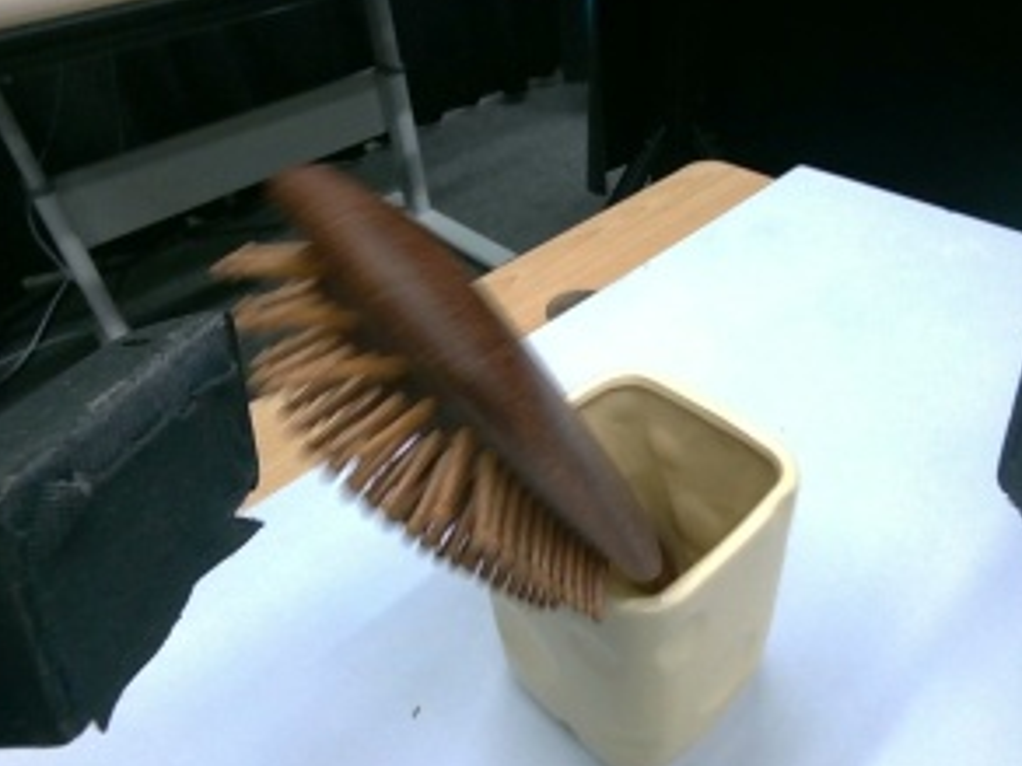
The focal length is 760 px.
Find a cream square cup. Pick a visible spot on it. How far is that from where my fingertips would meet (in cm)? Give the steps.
Where the fingertips would meet: at (607, 334), depth ≈ 10.8 cm
Cream square cup: at (631, 673), depth ≈ 21.6 cm
Forward = object depth − fingertip depth = 21.6 − 10.8 = 10.8 cm
Right of the fingertips ≈ 1.2 cm
Down from the fingertips ≈ 9.2 cm
Distance = √(forward² + right² + down²) = √(10.8² + 1.2² + 9.2²) = 14.2 cm
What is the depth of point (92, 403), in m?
0.067
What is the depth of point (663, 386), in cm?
26.2
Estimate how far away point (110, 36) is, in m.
0.847
